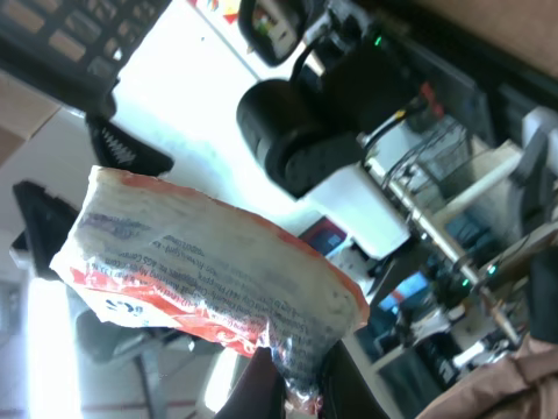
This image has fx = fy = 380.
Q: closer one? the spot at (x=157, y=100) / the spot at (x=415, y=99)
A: the spot at (x=415, y=99)
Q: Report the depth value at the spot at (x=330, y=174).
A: 0.29 meters
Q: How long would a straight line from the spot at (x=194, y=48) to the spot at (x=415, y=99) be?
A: 2.21 meters
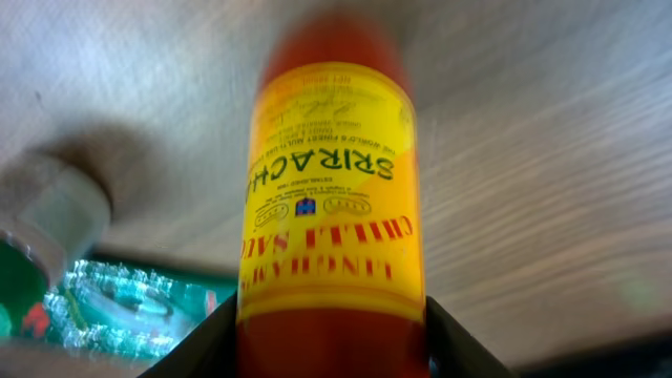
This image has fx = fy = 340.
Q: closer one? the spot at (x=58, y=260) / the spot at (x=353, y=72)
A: the spot at (x=353, y=72)
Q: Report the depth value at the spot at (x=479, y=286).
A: 0.25 meters
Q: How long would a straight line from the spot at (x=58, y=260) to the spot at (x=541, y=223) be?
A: 0.28 meters
